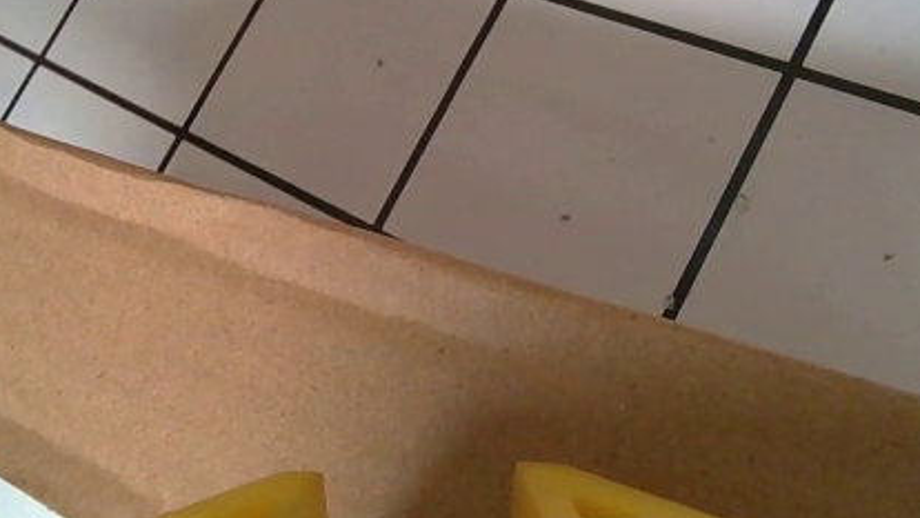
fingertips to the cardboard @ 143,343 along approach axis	3.8 cm
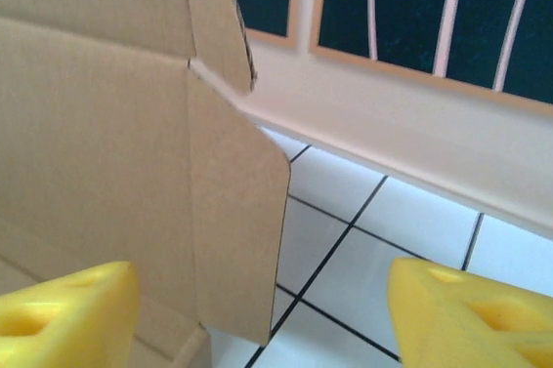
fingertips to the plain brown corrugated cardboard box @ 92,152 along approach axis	10.1 cm
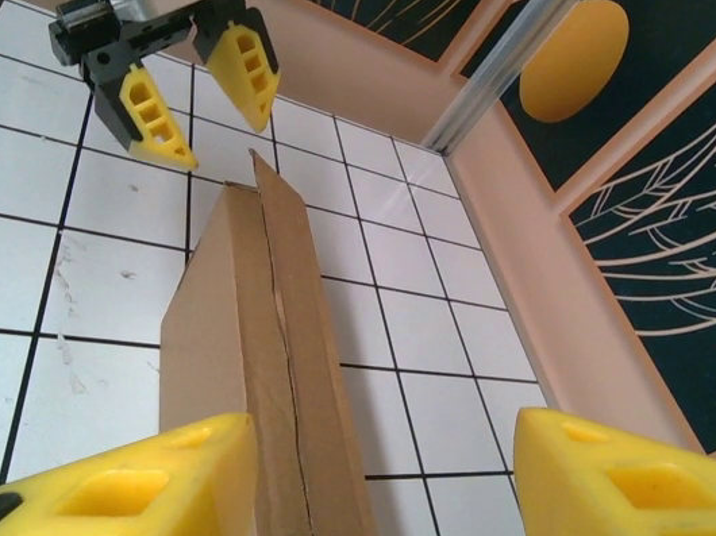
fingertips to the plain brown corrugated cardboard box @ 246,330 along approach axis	14.0 cm
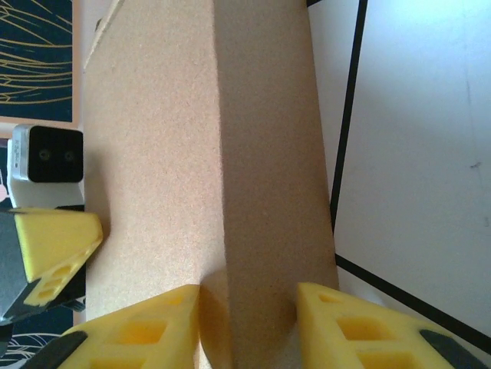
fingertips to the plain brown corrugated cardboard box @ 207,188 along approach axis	1.0 cm
